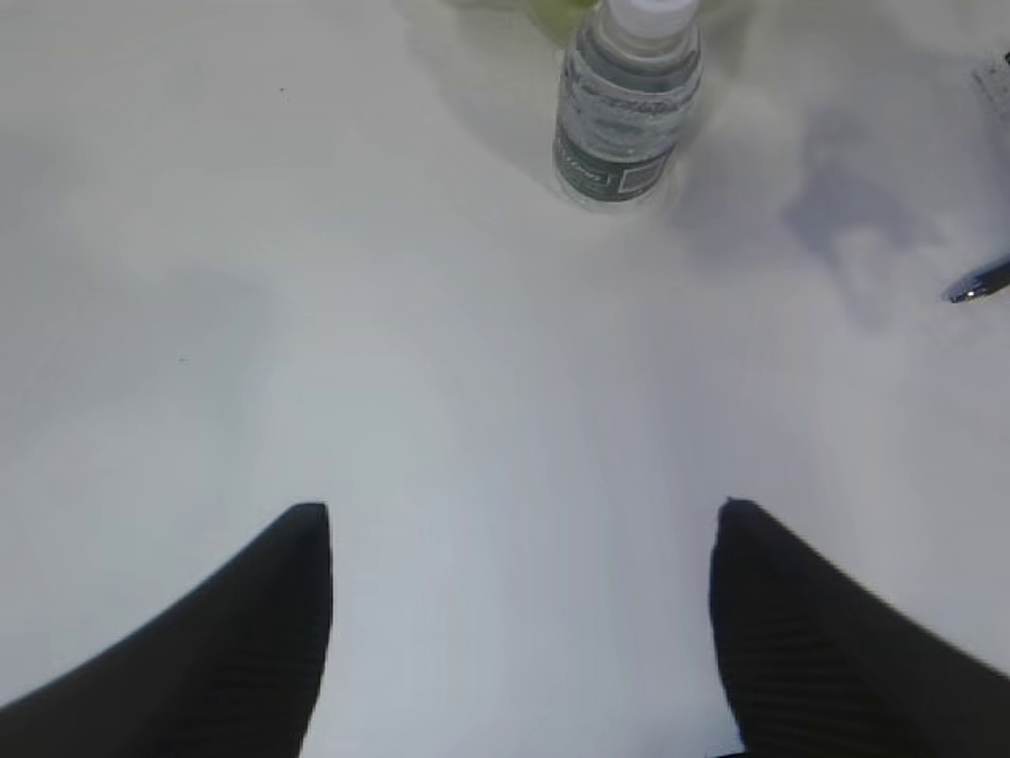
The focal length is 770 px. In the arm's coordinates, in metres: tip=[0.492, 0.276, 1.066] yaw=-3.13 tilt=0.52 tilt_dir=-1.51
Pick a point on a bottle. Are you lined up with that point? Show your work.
Bottle: at (633, 56)
Where the gripper would land: (527, 498)
Offset right in the picture ~ 0.039 m
Offset up in the picture ~ 0.165 m
Picture right, in the arm's axes = (cos(yaw), sin(yaw)) = (cos(-3.13), sin(-3.13)) = (-1.000, -0.012)
Picture up, in the arm's axes = (-sin(yaw), cos(yaw)) = (0.012, -1.000)
Move = offset right * picture right + offset up * picture up = 0.039 * (-1.000, -0.012) + 0.165 * (0.012, -1.000) = (-0.037, -0.165) m
Target = tip + move = (0.492, 0.276) + (-0.037, -0.165) = (0.455, 0.111) m
Distance to move = sqrt((-0.037)**2 + (-0.165)**2) = 0.169 m
Lined up (within 0.02 m)? 0.169 >= 0.02, so no
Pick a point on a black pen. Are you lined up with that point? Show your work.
Black pen: at (980, 285)
Where the gripper would land: (527, 498)
Offset right in the picture ~ 0.237 m
Offset up in the picture ~ 0.113 m
Picture right, in the arm's axes = (cos(yaw), sin(yaw)) = (cos(-3.13), sin(-3.13)) = (-1.000, -0.012)
Picture up, in the arm's axes = (-sin(yaw), cos(yaw)) = (0.012, -1.000)
Move = offset right * picture right + offset up * picture up = 0.237 * (-1.000, -0.012) + 0.113 * (0.012, -1.000) = (-0.236, -0.116) m
Target = tip + move = (0.492, 0.276) + (-0.236, -0.116) = (0.256, 0.160) m
Distance to move = sqrt((-0.236)**2 + (-0.116)**2) = 0.263 m
Lined up (within 0.02 m)? 0.263 >= 0.02, so no
